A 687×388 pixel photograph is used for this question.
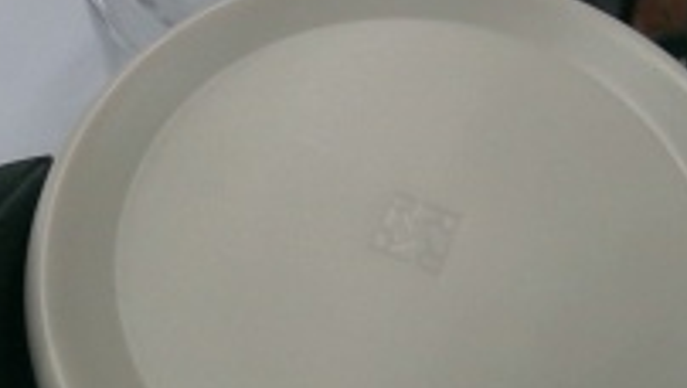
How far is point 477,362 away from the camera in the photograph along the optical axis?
0.08 metres

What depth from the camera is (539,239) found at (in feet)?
0.27

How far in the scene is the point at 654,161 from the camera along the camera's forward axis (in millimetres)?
87

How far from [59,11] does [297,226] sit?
0.929ft

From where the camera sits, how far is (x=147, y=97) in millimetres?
90

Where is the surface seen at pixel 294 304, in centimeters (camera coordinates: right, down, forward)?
(-0.5, 1.2, 7.9)

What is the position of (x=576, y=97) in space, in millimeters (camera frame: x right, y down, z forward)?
(29, -12, 92)

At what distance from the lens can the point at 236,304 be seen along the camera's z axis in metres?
0.08

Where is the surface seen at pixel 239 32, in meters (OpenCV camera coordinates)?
(-0.013, -0.020, 0.095)

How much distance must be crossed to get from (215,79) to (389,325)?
3.8 centimetres

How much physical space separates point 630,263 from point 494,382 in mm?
21

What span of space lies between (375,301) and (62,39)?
0.913ft

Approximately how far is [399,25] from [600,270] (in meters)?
0.04

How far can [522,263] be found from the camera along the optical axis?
0.266ft

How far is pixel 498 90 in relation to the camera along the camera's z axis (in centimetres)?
9.2

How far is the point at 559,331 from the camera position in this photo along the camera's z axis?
0.08m

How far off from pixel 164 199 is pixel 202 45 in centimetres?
2.1

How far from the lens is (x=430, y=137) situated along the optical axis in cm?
8.9
